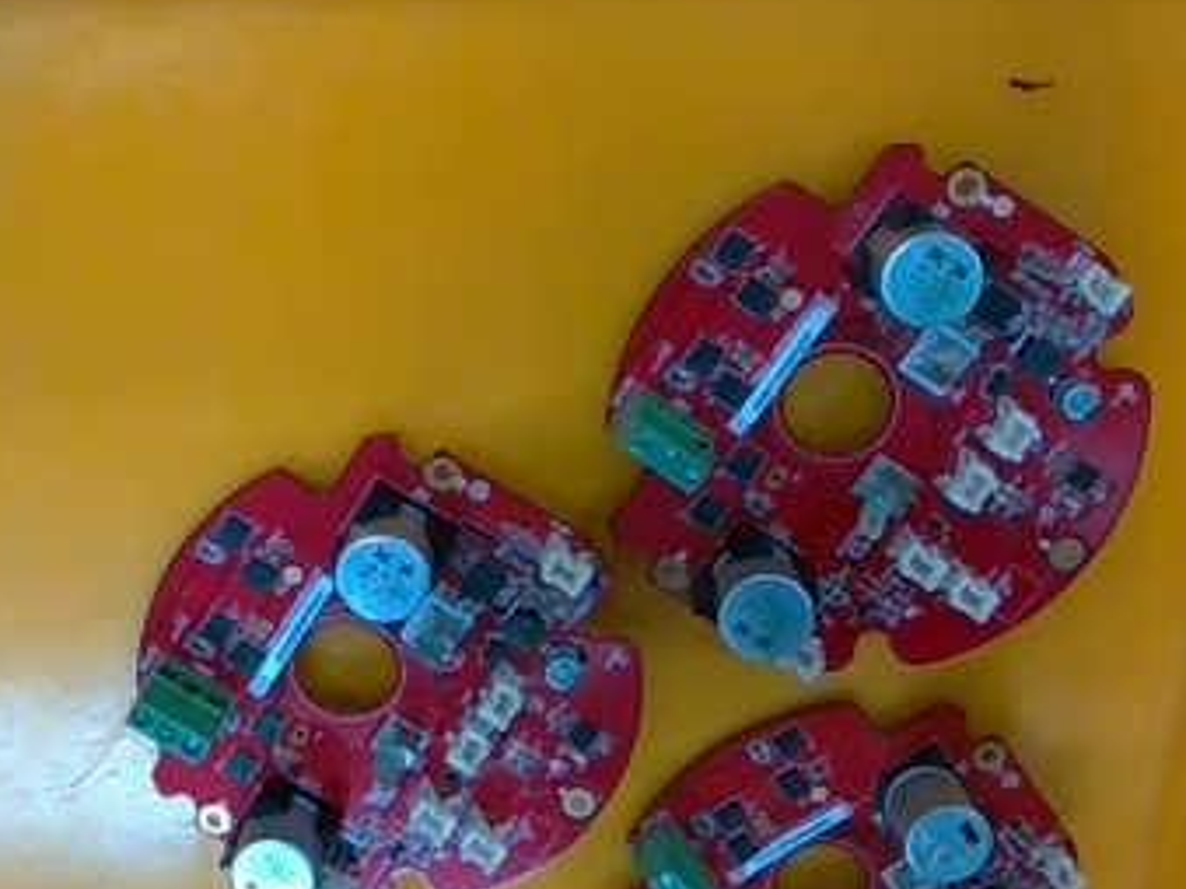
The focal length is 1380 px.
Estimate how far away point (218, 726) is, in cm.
24.9
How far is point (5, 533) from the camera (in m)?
0.248
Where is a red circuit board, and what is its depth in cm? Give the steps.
Position in the image: (512, 600)
Endpoints: (191, 540), (588, 820)
Size in pixels = √((588 − 191)² + (820 − 540)²) = 486 px
Actual size ≈ 9.1 cm
Distance from the camera = focal length × actual size / size in pixels = 1380 × 9.1 / 486 = 25.8 cm
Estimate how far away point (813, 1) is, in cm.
22.3
